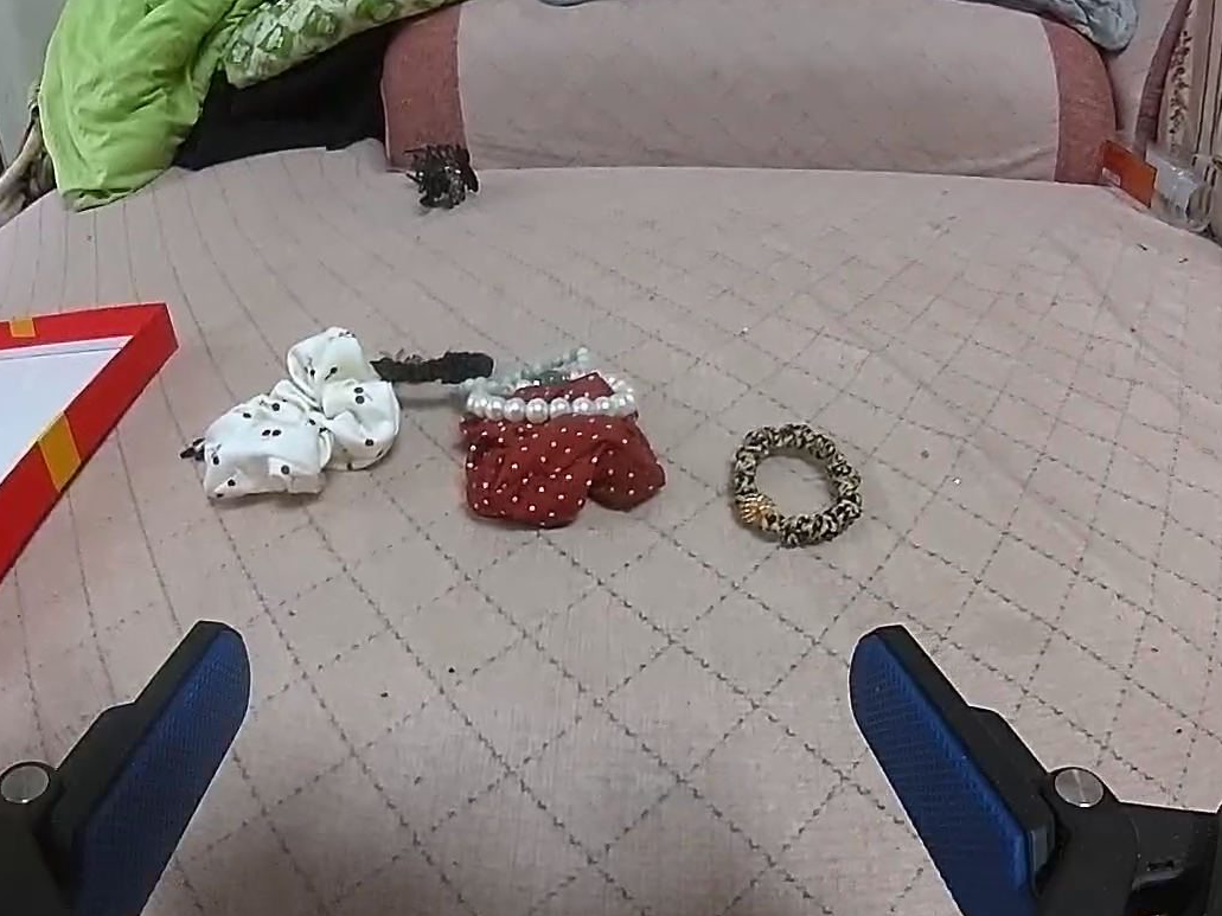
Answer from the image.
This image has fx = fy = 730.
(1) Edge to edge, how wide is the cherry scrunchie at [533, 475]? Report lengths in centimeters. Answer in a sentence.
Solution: The real width of the cherry scrunchie at [533, 475] is roughly 4.0 cm.
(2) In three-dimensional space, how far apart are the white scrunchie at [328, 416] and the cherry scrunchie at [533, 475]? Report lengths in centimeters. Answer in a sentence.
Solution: The direct distance between the white scrunchie at [328, 416] and the cherry scrunchie at [533, 475] works out to 9.8 cm.
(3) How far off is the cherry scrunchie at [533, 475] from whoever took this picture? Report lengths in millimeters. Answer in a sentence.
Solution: The cherry scrunchie at [533, 475] lies at roughly 266 mm from the camera.
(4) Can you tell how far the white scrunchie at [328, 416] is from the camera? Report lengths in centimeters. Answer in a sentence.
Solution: From where the picture was taken, the white scrunchie at [328, 416] is about 30.2 cm away.
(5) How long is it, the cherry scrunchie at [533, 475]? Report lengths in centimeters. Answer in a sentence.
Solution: End to end, the cherry scrunchie at [533, 475] spans about 7.4 cm.
